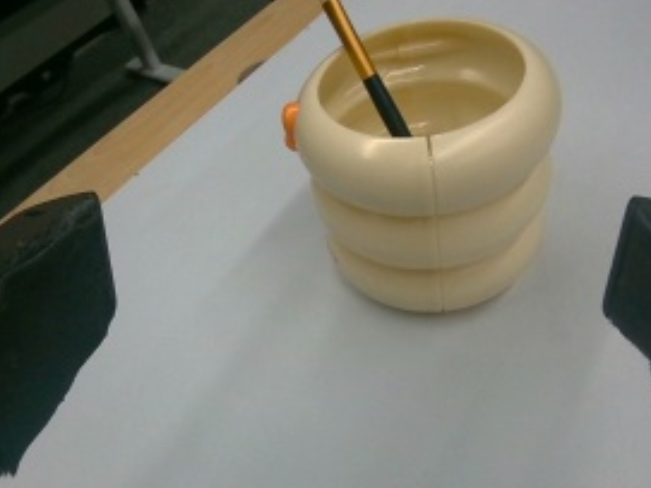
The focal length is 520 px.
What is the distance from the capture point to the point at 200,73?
475mm

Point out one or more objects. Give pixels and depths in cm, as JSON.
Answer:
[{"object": "holder", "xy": [436, 174], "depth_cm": 17.8}, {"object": "brush", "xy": [366, 66], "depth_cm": 21.7}]

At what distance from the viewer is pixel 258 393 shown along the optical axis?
0.238 meters

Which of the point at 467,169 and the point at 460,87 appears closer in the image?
the point at 467,169

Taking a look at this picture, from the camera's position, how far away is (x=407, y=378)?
22.8 cm

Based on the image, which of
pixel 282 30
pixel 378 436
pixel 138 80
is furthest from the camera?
pixel 138 80

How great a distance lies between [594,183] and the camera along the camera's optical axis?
0.275 metres

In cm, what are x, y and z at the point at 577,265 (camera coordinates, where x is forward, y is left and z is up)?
(24.6, -11.9, -1.0)

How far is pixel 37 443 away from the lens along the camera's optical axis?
24.4cm

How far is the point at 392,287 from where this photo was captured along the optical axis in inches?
8.88

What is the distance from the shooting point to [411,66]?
24.3cm

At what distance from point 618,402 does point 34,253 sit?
8.35 inches

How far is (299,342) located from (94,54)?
2096 millimetres

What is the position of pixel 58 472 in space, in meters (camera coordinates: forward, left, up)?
(0.233, 0.119, -0.102)

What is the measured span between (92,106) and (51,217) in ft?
6.091

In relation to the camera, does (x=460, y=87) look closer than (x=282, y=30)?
Yes

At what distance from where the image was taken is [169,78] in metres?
1.687

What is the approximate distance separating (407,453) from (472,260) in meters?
0.081
